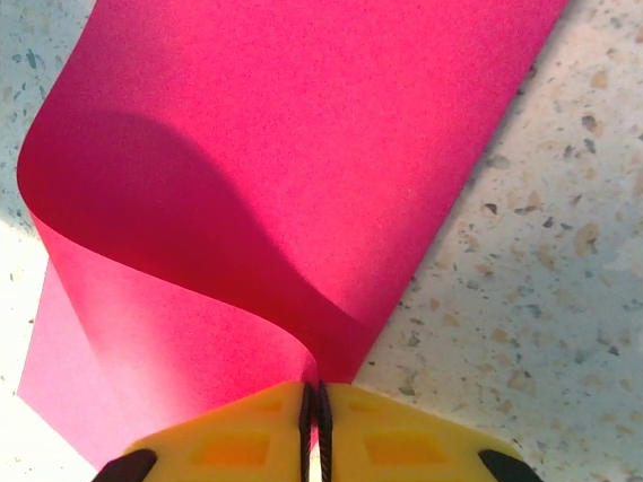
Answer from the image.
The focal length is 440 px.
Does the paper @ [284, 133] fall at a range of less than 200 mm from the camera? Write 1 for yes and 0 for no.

1

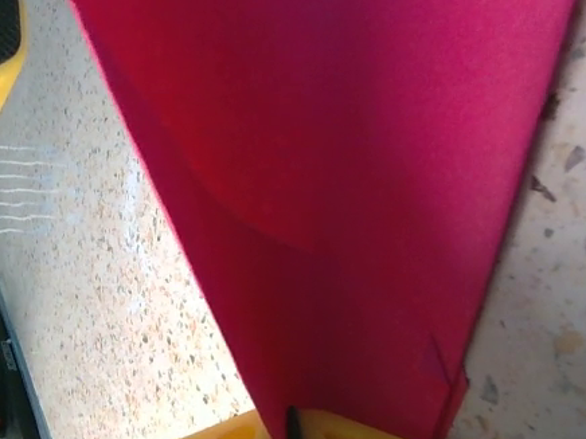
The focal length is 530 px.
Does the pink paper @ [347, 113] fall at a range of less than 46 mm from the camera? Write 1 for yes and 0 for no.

0

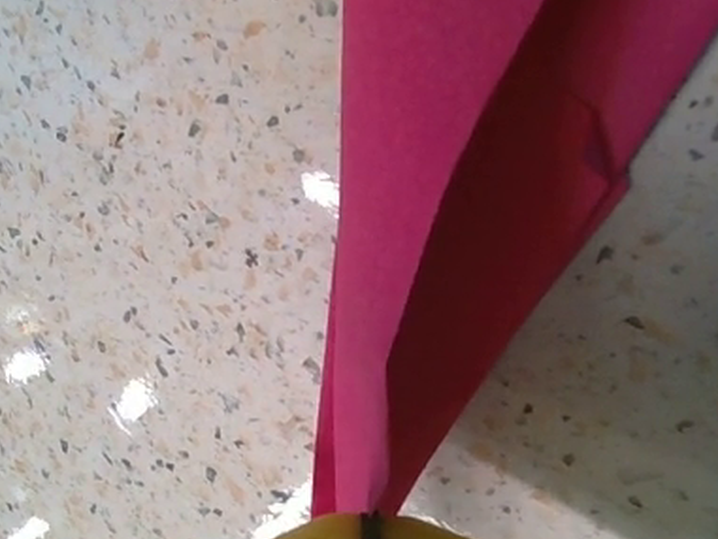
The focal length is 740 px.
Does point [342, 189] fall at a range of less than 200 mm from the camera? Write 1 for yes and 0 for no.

1

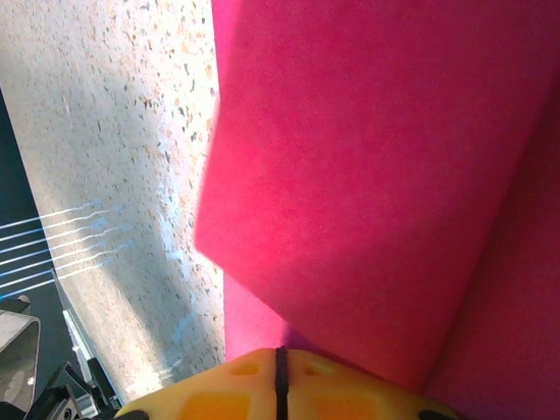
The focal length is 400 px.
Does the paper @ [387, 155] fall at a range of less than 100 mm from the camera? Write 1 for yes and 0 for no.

1

